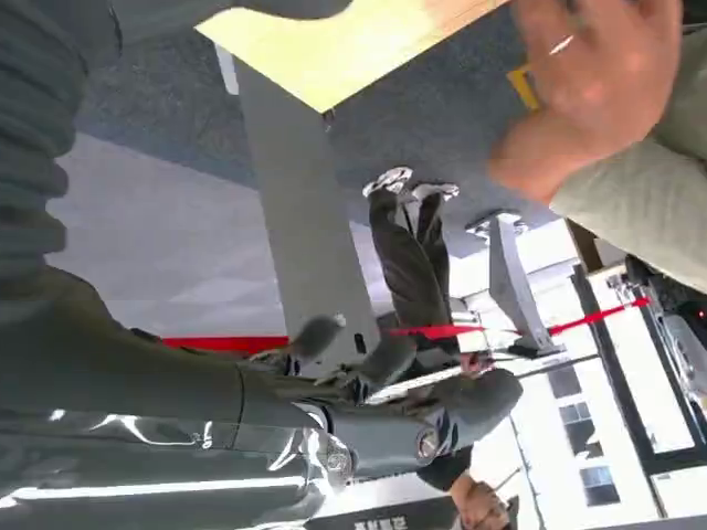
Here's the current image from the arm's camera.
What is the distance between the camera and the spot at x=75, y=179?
1.80 m.
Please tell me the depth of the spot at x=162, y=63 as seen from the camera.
Roughly 1.39 m.
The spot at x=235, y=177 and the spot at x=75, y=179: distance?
I'd say 0.58 m.
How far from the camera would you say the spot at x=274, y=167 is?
About 1.24 m.
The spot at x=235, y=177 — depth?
Estimated at 2.10 m.
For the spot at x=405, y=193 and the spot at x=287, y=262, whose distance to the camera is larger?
The spot at x=405, y=193, by depth.
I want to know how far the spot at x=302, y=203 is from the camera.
The camera is 1.20 m from the spot at x=302, y=203.
